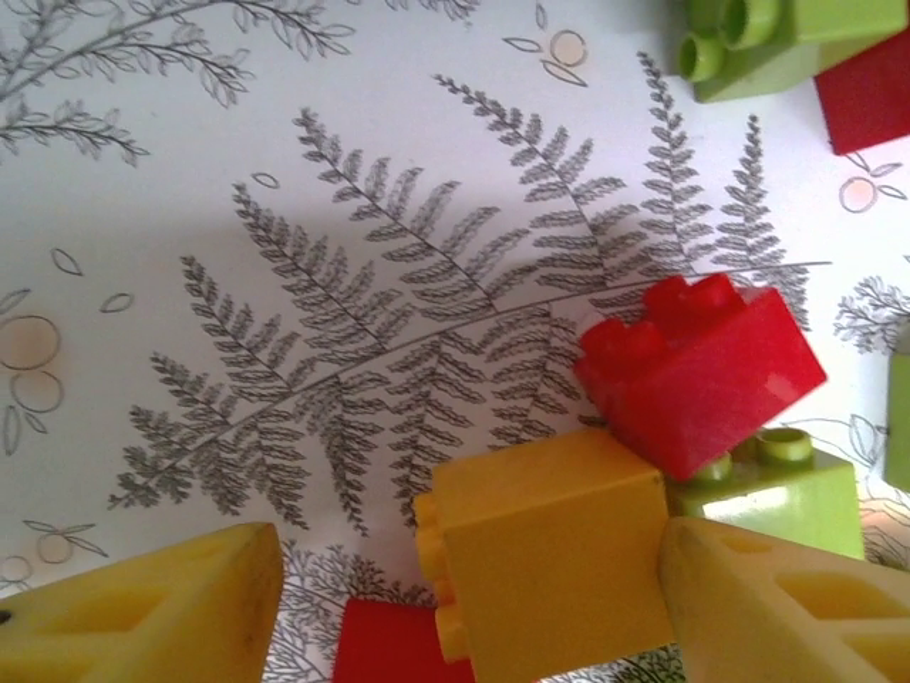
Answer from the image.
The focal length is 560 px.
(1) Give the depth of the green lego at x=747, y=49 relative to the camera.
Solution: 3.9 in
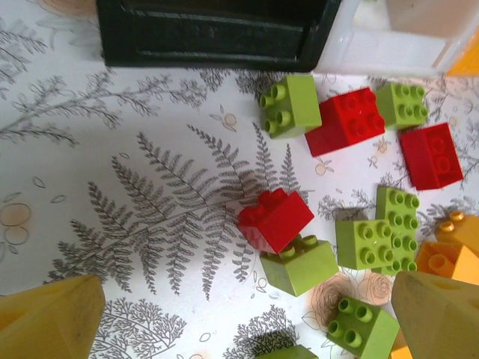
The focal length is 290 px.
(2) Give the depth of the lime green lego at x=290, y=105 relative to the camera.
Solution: 6.7 in
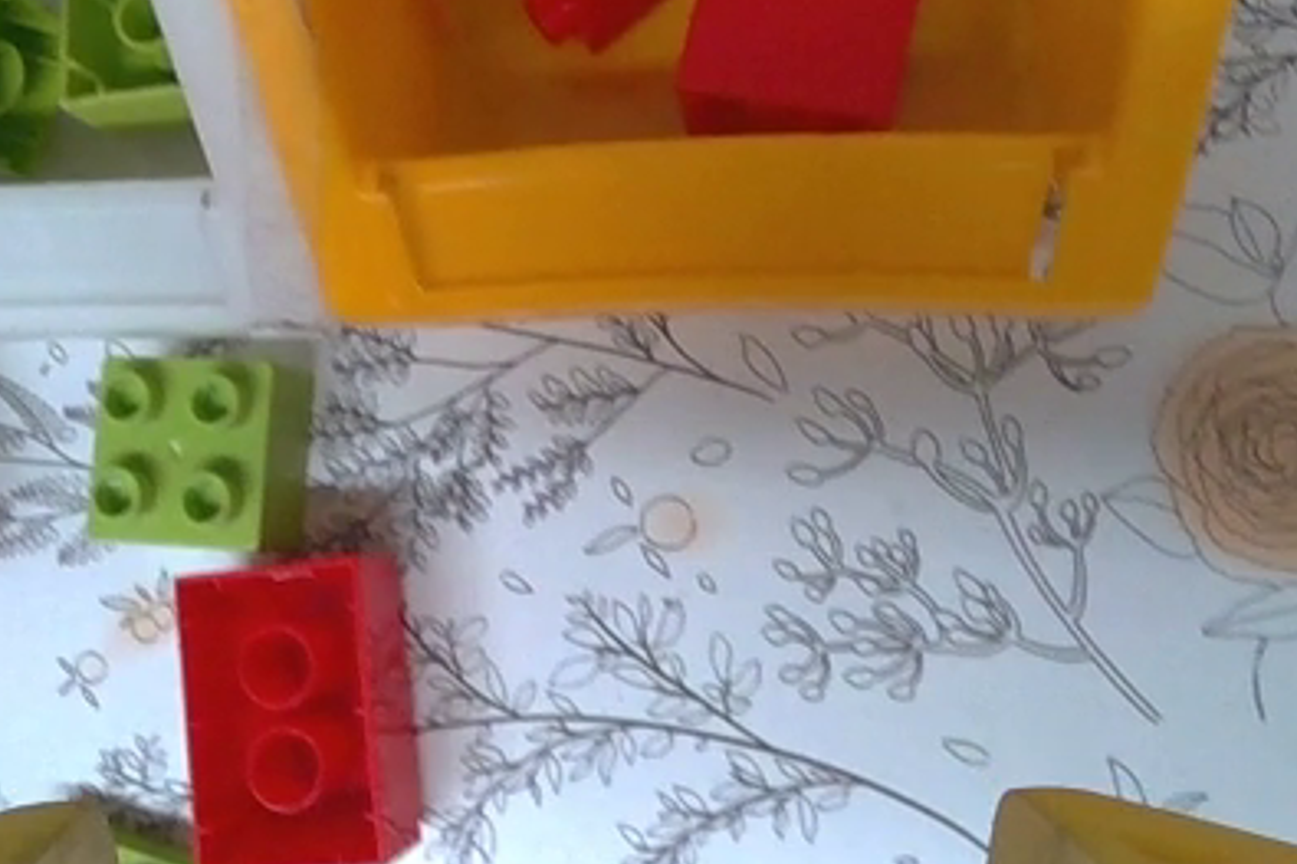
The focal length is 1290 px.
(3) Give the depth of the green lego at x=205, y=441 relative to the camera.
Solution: 8.4 in
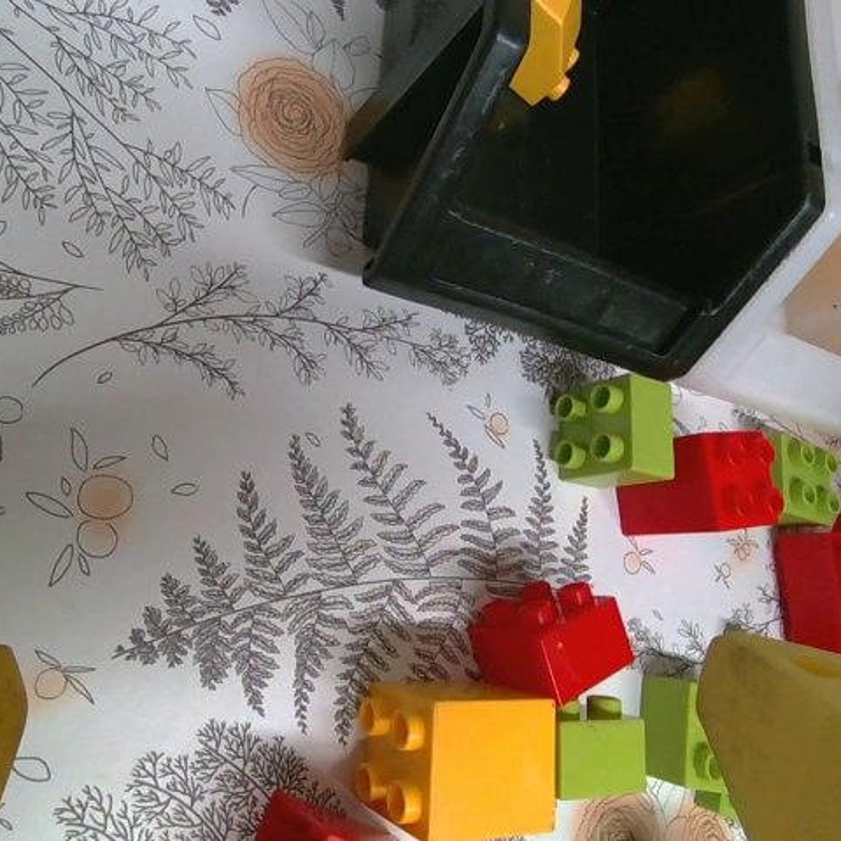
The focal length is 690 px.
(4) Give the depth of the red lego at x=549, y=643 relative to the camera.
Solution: 7.1 in
